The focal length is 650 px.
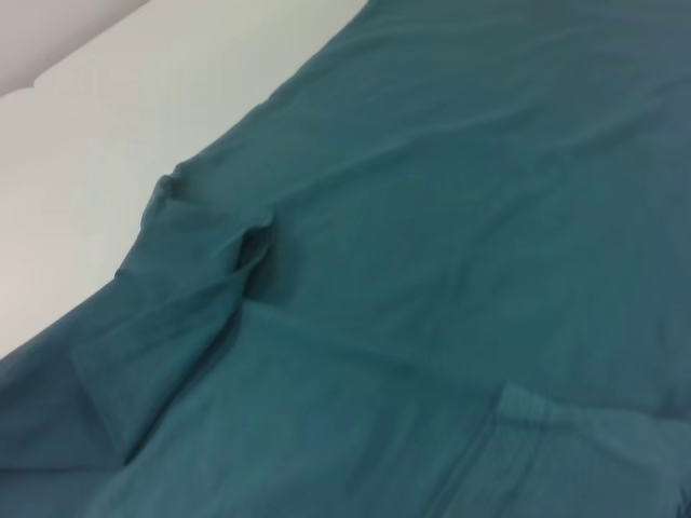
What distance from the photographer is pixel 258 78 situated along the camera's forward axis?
2.143 ft

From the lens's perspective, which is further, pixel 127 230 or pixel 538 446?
pixel 127 230

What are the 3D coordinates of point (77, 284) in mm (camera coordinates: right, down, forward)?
(-197, 16, 474)

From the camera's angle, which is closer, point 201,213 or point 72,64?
point 201,213

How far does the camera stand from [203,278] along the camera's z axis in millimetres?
400

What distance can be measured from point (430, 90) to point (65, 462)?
1.292ft

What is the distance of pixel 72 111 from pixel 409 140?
0.39 meters

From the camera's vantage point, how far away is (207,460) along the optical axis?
33.6 cm

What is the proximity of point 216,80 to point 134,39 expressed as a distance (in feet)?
0.64

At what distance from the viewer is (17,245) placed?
20.74 inches

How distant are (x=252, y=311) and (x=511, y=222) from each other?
0.565 ft

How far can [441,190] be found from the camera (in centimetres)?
45.6

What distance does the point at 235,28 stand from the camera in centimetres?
75.5

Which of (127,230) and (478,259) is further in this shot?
(127,230)

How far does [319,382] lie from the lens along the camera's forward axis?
0.36 m

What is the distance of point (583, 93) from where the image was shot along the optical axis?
0.51 m

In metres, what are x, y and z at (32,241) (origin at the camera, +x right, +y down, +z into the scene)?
(-0.255, -0.016, 0.528)
